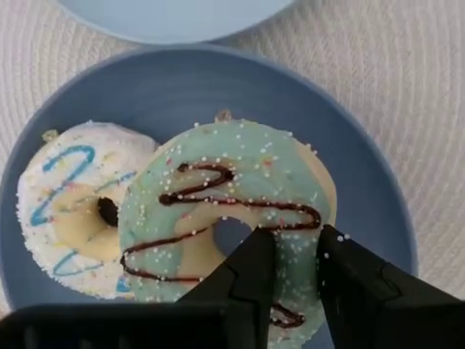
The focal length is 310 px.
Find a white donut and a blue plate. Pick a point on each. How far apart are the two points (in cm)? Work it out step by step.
White donut: pixel (75, 198), depth ≈ 13.8 cm
Blue plate: pixel (360, 166), depth ≈ 13.7 cm
Gap across the image ≈ 12.7 cm
Depth gap = 13.8 - 13.7 = 0.1 cm
Straight-line distance = sqrt(gap across the image^2 + depth gap^2) = sqrt(12.7^2 + 0.1^2) = 12.7 cm
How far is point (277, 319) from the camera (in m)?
0.10
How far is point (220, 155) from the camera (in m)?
0.09
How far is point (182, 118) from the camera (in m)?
0.15
